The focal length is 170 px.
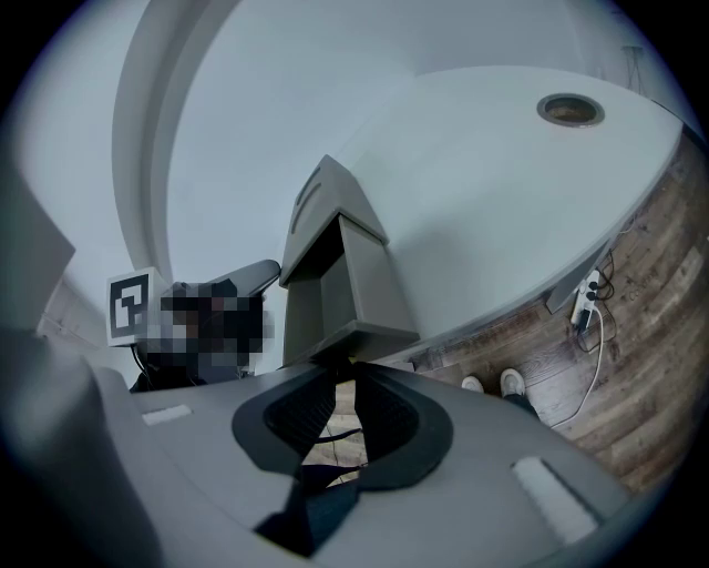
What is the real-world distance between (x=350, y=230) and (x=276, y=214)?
637mm

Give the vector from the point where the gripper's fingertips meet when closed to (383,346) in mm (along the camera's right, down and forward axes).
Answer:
(28, -10, 1)

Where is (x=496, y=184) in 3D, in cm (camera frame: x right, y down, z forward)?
(10.6, -7.2, 8.9)

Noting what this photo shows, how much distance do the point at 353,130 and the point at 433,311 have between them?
1.941 ft

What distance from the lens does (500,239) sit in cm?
8.1

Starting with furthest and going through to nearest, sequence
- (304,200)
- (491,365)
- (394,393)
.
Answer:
1. (491,365)
2. (304,200)
3. (394,393)

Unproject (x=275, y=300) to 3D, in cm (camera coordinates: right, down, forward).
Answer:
(-22.1, 5.0, 45.2)

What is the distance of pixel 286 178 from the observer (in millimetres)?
519

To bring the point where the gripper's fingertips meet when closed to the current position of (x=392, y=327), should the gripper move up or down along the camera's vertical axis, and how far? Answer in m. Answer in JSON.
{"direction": "up", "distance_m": 0.024}

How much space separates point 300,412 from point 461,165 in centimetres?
21.4

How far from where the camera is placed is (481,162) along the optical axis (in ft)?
0.335

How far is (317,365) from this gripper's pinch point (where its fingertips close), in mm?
18

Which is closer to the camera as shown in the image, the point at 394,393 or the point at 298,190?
the point at 394,393

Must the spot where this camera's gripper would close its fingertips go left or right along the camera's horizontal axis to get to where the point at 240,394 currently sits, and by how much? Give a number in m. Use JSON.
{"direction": "left", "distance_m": 0.039}

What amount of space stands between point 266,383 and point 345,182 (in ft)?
0.695

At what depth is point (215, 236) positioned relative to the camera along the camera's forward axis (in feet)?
2.170

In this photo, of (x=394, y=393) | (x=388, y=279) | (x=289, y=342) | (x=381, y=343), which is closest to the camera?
(x=394, y=393)

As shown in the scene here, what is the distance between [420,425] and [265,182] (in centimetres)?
71.7

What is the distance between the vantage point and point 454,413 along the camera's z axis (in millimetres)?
47

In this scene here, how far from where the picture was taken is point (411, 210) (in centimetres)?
14.8

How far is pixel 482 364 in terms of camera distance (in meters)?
0.569

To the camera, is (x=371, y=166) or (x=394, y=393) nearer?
(x=394, y=393)

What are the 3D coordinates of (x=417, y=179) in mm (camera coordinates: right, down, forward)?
(69, -110, 155)

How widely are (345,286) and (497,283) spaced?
12.9cm

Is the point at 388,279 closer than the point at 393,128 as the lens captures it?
Yes

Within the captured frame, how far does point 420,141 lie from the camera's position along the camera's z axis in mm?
173

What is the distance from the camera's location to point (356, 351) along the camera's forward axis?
0.105m
